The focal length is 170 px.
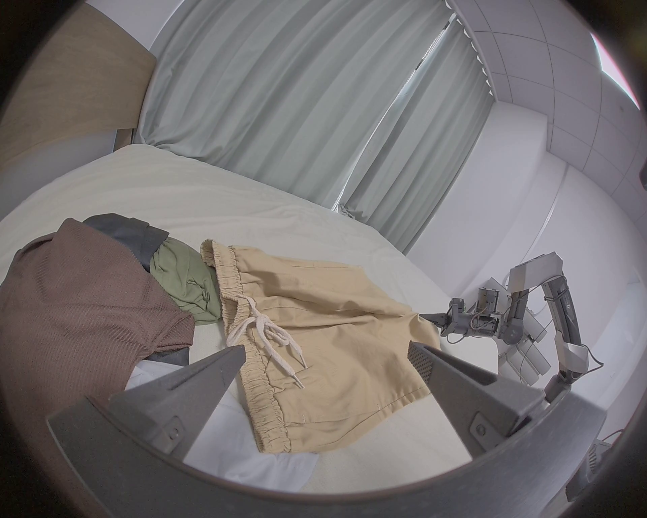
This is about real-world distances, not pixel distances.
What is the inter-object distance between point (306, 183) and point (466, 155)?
2075 mm

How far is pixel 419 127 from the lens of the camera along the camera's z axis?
115.0 cm

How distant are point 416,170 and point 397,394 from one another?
183.9 centimetres

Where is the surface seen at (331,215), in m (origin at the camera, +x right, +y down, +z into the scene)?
(0.057, -0.305, 1.189)

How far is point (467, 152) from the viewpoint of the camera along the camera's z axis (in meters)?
1.548

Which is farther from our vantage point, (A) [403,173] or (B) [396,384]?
(A) [403,173]

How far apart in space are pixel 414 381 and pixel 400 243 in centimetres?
201.2

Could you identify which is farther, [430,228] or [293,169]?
[430,228]

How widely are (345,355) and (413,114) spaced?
1.687m

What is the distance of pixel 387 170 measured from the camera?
1.333m

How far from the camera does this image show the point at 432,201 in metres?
1.804

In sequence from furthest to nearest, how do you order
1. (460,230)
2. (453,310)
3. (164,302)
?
(460,230)
(453,310)
(164,302)

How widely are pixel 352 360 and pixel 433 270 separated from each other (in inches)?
87.52

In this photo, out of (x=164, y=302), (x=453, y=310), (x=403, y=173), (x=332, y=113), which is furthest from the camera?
(x=403, y=173)

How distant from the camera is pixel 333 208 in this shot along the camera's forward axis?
1412mm

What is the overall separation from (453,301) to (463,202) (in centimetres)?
208.4

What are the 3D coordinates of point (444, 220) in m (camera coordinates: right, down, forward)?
(1.518, -0.494, 1.894)

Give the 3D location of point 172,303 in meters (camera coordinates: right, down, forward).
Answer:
(-0.173, 0.051, 0.158)

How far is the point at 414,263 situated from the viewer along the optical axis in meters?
2.159

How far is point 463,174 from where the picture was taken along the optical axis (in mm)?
1686

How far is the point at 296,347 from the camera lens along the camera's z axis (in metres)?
0.211

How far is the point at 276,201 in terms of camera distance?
2.663 ft

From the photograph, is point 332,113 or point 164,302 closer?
point 164,302
